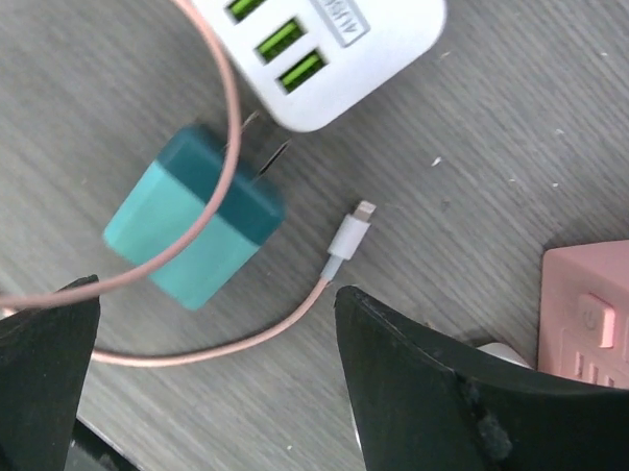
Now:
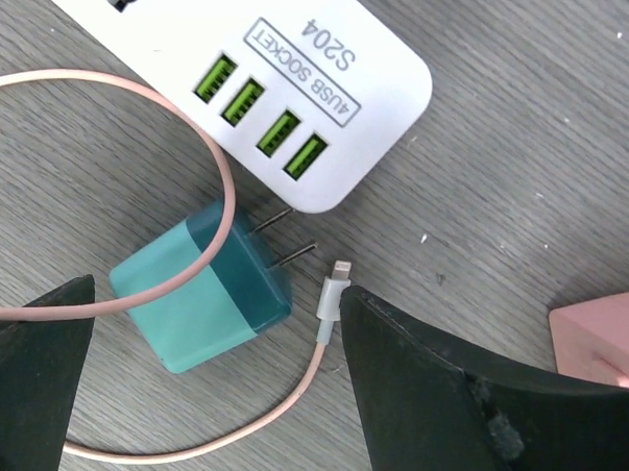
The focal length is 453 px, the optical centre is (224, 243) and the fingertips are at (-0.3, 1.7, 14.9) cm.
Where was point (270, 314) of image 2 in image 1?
[265, 223]
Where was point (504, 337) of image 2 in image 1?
[495, 272]
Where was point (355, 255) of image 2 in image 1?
[364, 169]
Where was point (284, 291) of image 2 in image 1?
[274, 199]
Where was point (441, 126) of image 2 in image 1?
[476, 44]
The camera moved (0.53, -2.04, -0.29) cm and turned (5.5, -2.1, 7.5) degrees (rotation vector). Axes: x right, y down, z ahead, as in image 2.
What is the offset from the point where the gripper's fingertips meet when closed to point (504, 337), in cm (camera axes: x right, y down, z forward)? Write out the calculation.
Same point in image 1: (495, 272)
Lens distortion: small
With the camera's turn undone = (495, 272) rotated by (-5.5, 2.1, -7.5) degrees = (524, 279)
Disparity in y = 279 - 337 = -58 px
Pixels from centre = 279 - 243 = 36 px
Depth = (focal length * move down - pixels from centre * move ahead) / disparity = (453 * (-2.04) - 36 * (-0.29)) / (-58) = (-924.12 - (-10.44)) / (-58) = -913.68 / (-58) = 15.8 cm
Right of the camera = (x - centre x) * depth / focal length = (504 - 224) * 15.8 / 453 = 9.8 cm
Down from the camera = (y - centre y) * depth / focal length = (337 - 243) * 15.8 / 453 = 3.3 cm
Offset = (right, down, depth) - fingertips = (9.8, 3.3, 15.8) - (-0.3, 1.7, 14.9) = (10.1, 1.6, 0.9) cm
Between the fingers? no
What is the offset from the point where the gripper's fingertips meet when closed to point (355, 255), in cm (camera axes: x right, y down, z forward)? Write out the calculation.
Same point in image 1: (364, 169)
Lens distortion: small
With the camera's turn undone = (364, 169) rotated by (-5.5, 2.1, -7.5) degrees = (372, 194)
Disparity in y = 194 - 255 = -61 px
Pixels from centre = 194 - 243 = -49 px
Depth = (focal length * move down - pixels from centre * move ahead) / disparity = (453 * (-2.04) - (-49) * (-0.29)) / (-61) = (-924.12 - 14.21) / (-61) = -938.33 / (-61) = 15.4 cm
Right of the camera = (x - centre x) * depth / focal length = (355 - 224) * 15.4 / 453 = 4.5 cm
Down from the camera = (y - centre y) * depth / focal length = (255 - 243) * 15.4 / 453 = 0.4 cm
Offset = (right, down, depth) - fingertips = (4.5, 0.4, 15.4) - (-0.3, 1.7, 14.9) = (4.8, -1.3, 0.5) cm
Between the fingers? maybe
